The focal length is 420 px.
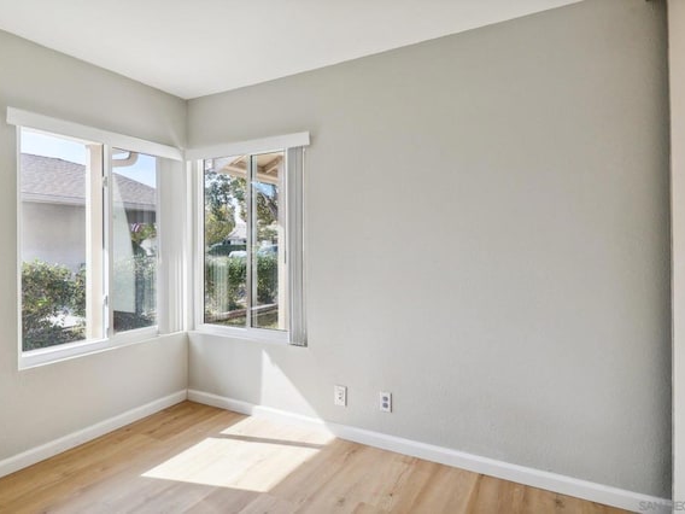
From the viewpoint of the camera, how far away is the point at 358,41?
259 centimetres

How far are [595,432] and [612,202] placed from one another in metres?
1.20

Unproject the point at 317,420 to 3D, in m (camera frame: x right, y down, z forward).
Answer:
(-0.18, 1.18, 3.02)

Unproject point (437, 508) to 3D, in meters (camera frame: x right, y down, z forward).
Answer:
(0.49, 1.29, 2.14)

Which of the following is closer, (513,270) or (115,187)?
(513,270)

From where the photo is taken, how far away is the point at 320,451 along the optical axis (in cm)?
273

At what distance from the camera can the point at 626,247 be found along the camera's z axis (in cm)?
211

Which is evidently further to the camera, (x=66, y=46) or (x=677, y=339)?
(x=66, y=46)

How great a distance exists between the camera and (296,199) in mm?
3085

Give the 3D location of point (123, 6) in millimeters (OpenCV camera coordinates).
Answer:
(-1152, -1317, 2199)

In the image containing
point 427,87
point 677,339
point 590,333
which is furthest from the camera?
point 427,87

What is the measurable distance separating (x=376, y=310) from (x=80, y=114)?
242 cm

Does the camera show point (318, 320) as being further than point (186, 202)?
No

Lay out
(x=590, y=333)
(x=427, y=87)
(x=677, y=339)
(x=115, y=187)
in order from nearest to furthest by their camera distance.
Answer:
(x=677, y=339) < (x=590, y=333) < (x=427, y=87) < (x=115, y=187)

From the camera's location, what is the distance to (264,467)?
8.35 feet

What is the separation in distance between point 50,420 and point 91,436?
32cm

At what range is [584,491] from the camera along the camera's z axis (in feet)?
7.22

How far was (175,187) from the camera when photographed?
3.59 metres

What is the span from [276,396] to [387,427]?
0.92 metres

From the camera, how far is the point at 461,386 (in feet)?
8.28

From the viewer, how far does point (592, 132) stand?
217 cm

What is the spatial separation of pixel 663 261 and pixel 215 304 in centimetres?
313

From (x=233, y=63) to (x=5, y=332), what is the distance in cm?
222
